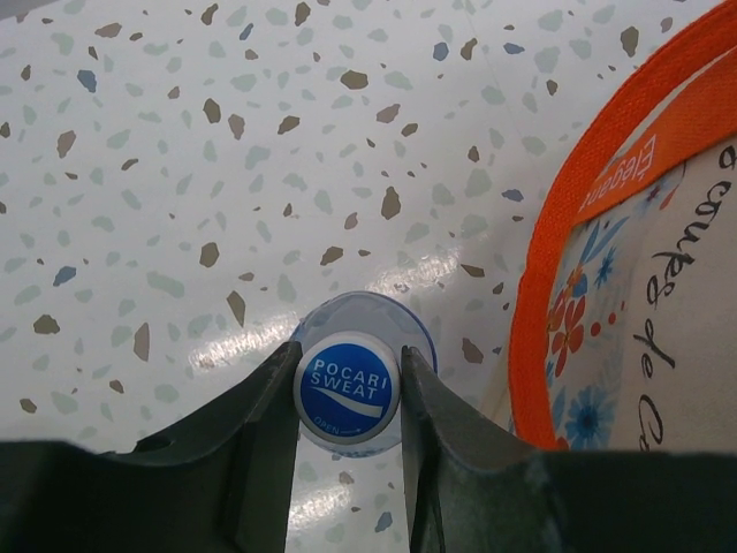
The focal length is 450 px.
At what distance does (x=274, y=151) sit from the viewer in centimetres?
34.2

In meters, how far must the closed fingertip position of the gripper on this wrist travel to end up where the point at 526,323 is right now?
0.092

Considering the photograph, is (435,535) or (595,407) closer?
(435,535)

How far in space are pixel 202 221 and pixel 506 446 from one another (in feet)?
1.029

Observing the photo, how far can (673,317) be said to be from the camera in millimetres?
142

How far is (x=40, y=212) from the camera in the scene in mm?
339

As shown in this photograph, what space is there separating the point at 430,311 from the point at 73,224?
27.7 cm

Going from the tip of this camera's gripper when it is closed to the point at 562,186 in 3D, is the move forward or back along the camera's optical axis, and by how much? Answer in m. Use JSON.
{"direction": "forward", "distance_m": 0.056}

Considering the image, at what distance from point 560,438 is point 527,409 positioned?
43mm

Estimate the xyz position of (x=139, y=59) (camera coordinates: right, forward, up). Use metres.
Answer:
(-0.187, 0.351, 0.175)

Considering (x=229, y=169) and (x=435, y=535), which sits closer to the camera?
(x=435, y=535)

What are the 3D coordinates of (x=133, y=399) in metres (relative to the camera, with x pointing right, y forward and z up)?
(-0.176, 0.323, -0.086)

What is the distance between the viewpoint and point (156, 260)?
334mm

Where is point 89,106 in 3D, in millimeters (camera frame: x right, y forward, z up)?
(-224, 347, 136)

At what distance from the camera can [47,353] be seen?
12.88 inches

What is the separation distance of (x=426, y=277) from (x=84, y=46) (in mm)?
326

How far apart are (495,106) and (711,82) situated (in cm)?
18.2

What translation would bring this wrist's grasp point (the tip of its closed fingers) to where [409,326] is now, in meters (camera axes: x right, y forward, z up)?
(0.020, 0.011, 0.008)

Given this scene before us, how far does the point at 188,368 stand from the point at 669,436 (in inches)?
11.66

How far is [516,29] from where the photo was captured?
1.151 feet

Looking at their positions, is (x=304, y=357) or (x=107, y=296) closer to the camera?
(x=304, y=357)

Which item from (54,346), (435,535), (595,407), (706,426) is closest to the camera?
(435,535)

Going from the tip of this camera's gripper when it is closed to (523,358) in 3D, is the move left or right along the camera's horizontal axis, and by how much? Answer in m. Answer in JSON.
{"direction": "right", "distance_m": 0.071}

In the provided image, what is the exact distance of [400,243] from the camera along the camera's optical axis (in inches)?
13.13

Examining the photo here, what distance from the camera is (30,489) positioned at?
32 millimetres

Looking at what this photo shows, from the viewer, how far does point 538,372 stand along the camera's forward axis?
0.615 ft

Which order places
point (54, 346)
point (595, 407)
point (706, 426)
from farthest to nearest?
1. point (54, 346)
2. point (595, 407)
3. point (706, 426)
